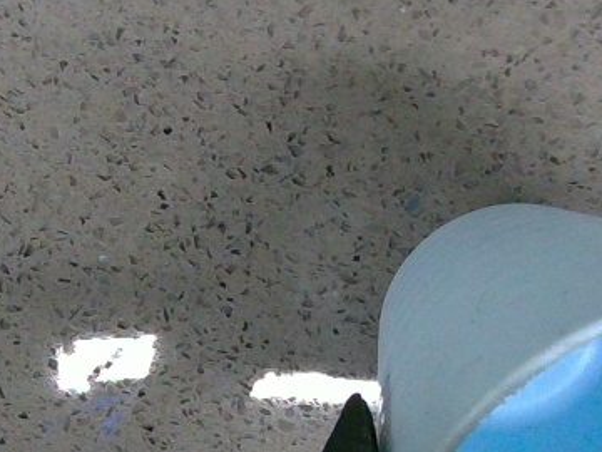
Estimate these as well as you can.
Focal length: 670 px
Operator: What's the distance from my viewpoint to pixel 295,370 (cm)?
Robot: 16.9 cm
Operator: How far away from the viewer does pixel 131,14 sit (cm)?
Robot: 16.1 cm
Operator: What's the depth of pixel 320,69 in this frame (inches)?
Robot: 6.6 in
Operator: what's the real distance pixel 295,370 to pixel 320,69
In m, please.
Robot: 0.075 m
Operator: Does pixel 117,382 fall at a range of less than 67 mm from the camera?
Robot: Nope
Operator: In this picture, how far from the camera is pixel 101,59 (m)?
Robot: 0.160 m
